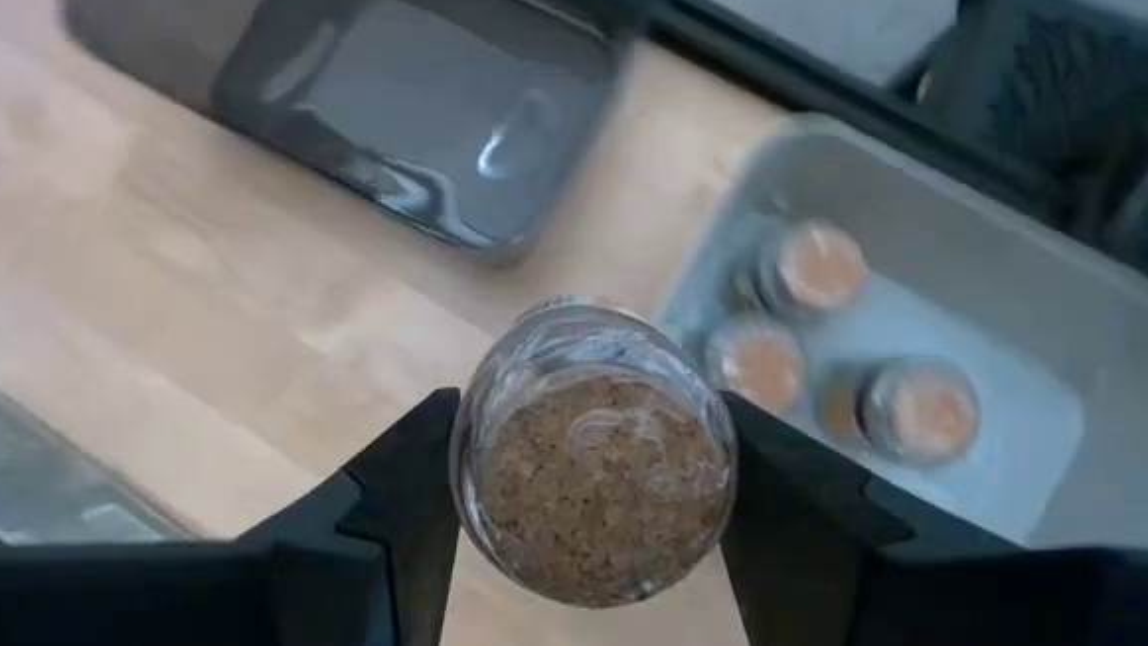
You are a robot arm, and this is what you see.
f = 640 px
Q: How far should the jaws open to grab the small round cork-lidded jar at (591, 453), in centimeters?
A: Roughly 4.0 centimeters.
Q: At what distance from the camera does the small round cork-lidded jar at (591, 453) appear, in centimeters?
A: Depth: 7.9 centimeters.
